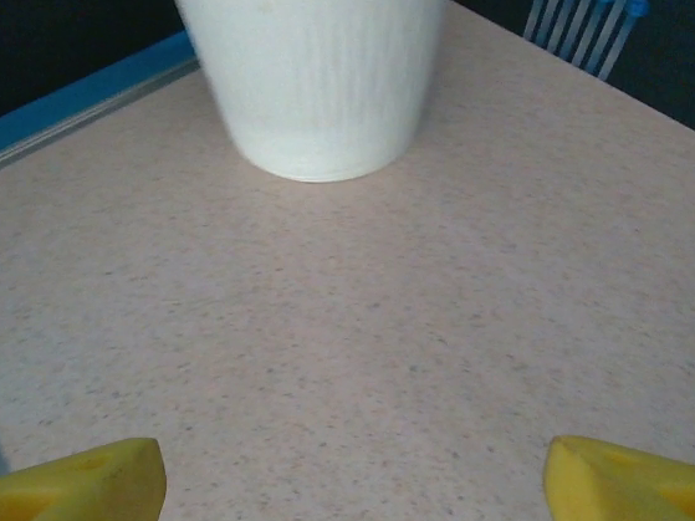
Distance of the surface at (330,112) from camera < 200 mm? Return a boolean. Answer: false
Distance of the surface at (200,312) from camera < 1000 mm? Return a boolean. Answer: true
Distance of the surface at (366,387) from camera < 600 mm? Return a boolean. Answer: true
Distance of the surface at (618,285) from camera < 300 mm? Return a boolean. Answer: false
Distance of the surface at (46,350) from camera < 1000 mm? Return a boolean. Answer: true
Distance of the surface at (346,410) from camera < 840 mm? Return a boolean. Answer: true
